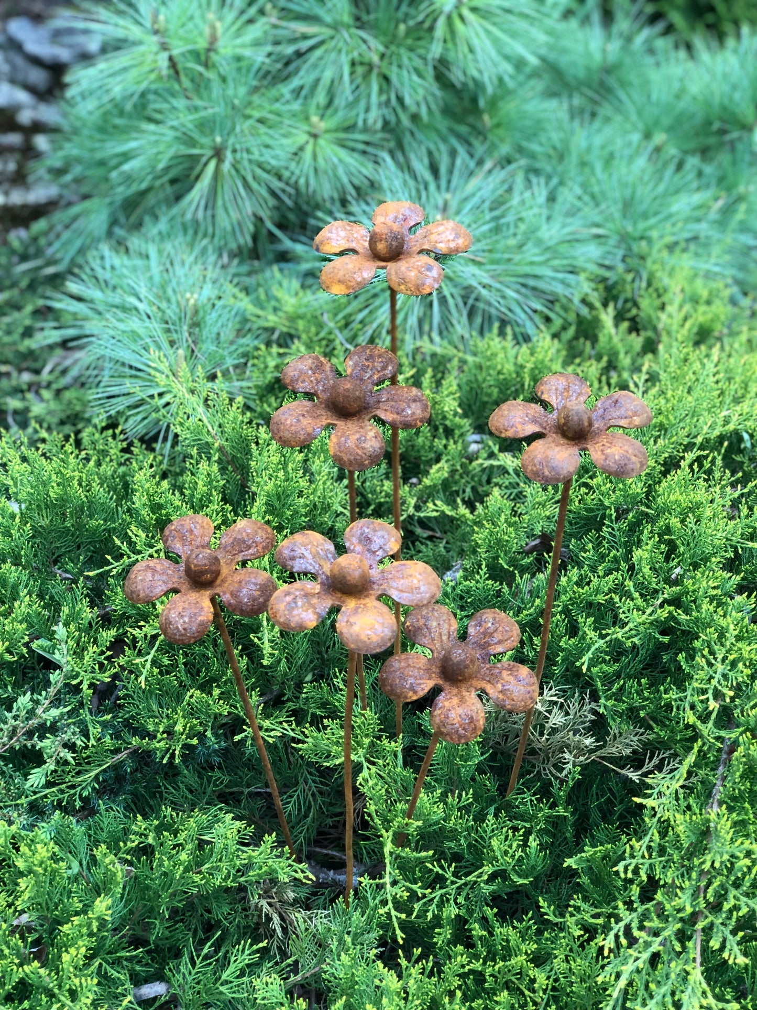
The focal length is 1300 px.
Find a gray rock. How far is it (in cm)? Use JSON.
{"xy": [54, 41], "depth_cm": 161.7}
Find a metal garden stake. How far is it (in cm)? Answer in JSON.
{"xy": [402, 281], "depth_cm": 74.3}
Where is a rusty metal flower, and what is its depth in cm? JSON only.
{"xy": [349, 584], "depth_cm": 68.3}
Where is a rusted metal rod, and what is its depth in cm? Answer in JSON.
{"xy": [395, 503], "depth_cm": 83.2}
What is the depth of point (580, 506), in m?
0.939
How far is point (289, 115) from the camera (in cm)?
129.4
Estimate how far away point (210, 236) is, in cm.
129.9
